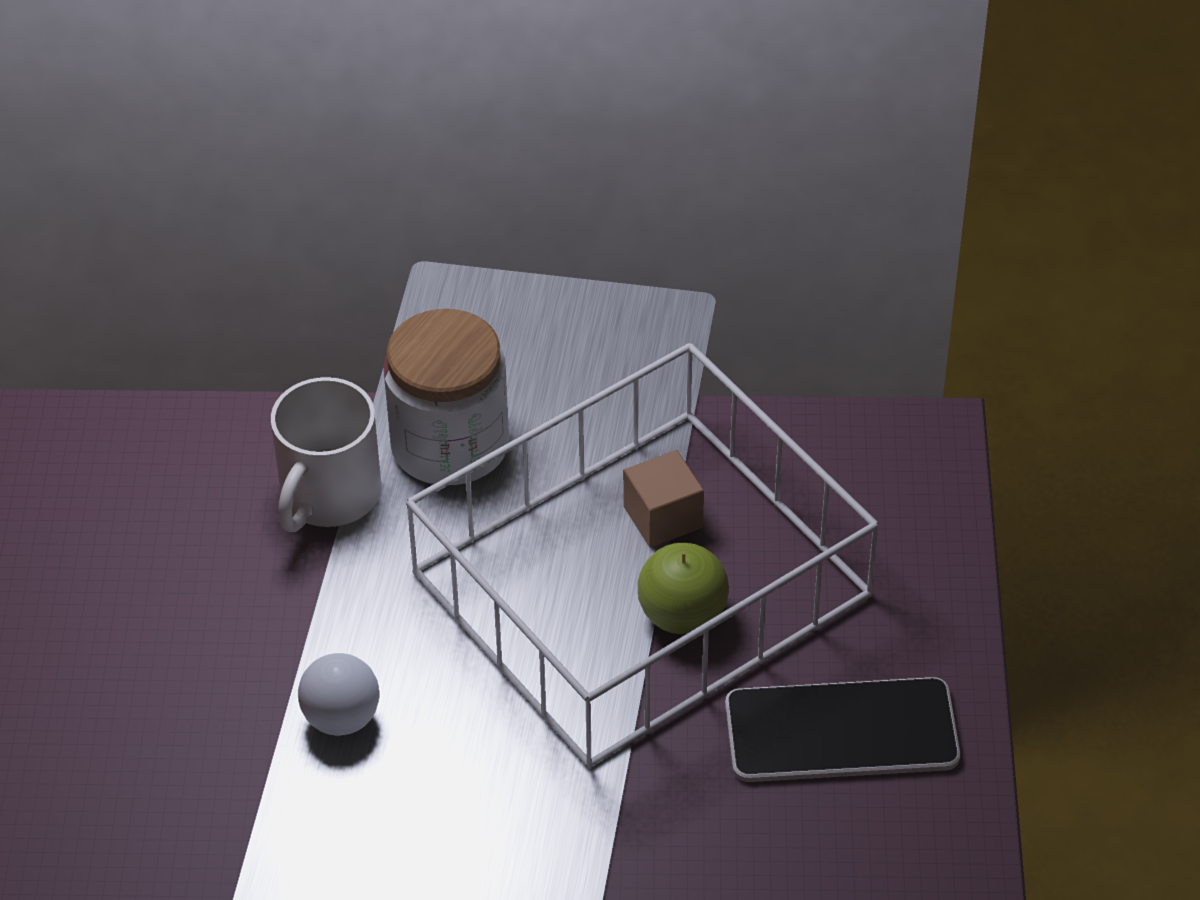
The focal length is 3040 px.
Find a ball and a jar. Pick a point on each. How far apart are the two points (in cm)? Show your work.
Ball: at (338, 693), depth ≈ 207.2 cm
Jar: at (445, 394), depth ≈ 218.1 cm
Difference across the image ≈ 21.6 cm
Depth difference = 218.1 - 207.2 = 10.9 cm
Total distance = sqrt(difference across the image^2 + depth difference^2) = sqrt(21.6^2 + 10.9^2) = 24.2 cm
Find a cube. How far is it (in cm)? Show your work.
Pixel: (663, 498)
Edge pixels: (649, 460), (677, 536)
Size in the image = sqrt((677 - 649)^2 + (536 - 460)^2) = 81 px
Real size ≈ 5.9 cm
Depth = focal length * real size / size in the image = 3040 * 5.9 / 81 = 221.4 cm
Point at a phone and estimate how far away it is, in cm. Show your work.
Pixel: (841, 729)
Edge pixels: (729, 736), (954, 722)
Size in the image = sqrt((954 - 729)^2 + (736 - 722)^2) = 225 px
Real size ≈ 15.7 cm
Depth = focal length * real size / size in the image = 3040 * 15.7 / 225 = 212.1 cm
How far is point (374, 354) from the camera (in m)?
2.73
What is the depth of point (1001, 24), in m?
4.00
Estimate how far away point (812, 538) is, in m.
2.22
